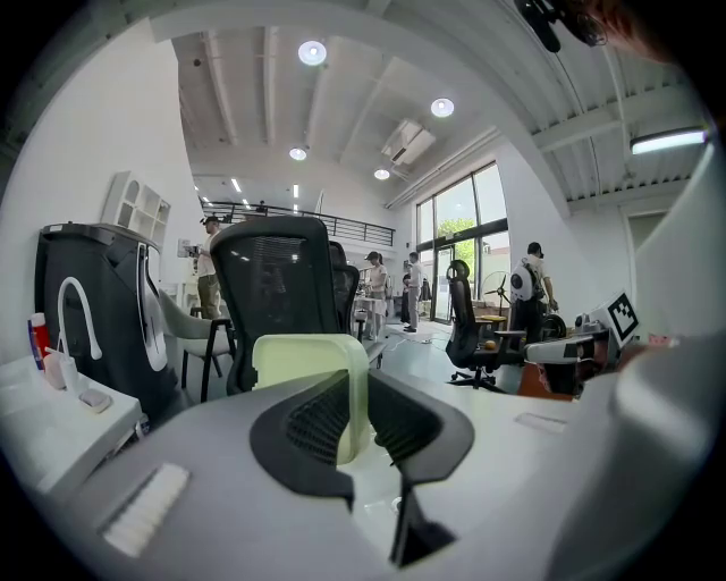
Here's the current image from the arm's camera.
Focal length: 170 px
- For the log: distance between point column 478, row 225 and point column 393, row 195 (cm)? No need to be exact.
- 376 cm.
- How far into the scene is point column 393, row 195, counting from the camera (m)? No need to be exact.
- 6.49 m.
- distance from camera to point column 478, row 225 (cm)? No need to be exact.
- 398 cm.
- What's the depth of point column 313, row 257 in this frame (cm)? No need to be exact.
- 30 cm.
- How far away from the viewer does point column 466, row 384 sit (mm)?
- 1239 mm.
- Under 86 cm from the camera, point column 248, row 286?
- Yes.
